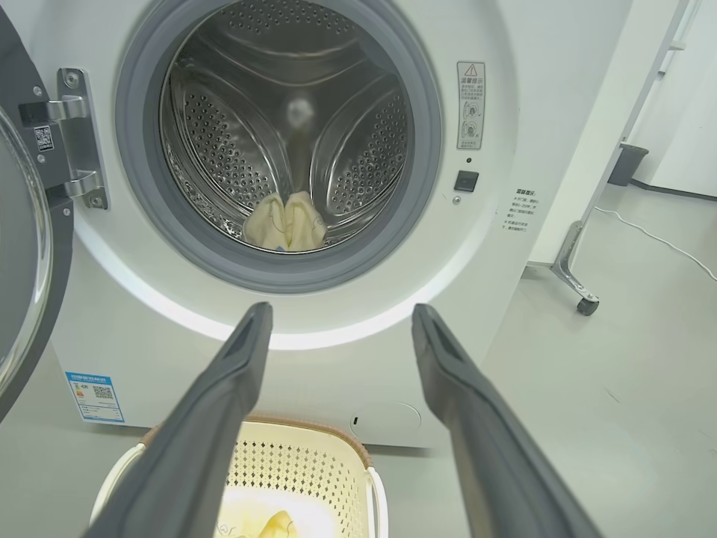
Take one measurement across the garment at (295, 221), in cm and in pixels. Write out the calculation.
Real span: about 11.5 cm
Opposite edges: (246, 221), (323, 221)
Span in pixels = 323 - 246 = 77 px
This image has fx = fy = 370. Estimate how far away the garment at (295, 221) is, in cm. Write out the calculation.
Distance = focal length * real span / span in pixels = 370 * 11.5 / 77 = 55.3 cm
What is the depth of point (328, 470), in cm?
50.8
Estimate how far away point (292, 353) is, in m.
0.495
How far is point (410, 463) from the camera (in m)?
0.607
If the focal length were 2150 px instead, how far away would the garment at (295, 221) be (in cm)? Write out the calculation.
Distance = focal length * real span / span in pixels = 2150 * 11.5 / 77 = 321.1 cm
